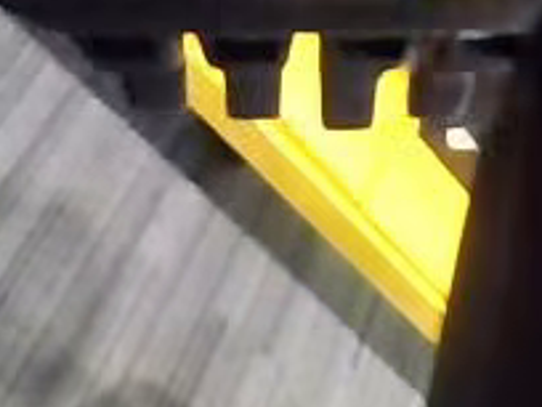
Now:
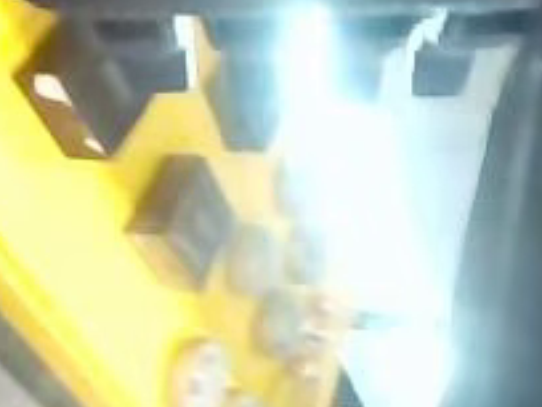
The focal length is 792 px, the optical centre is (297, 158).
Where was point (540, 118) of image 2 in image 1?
moved
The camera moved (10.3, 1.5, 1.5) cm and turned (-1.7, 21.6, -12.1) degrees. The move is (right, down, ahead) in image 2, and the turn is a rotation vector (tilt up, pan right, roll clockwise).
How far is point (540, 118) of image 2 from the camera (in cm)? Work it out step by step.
In image 1: it moved, so can't triangulate
Estimated depth ≈ 5.8 cm
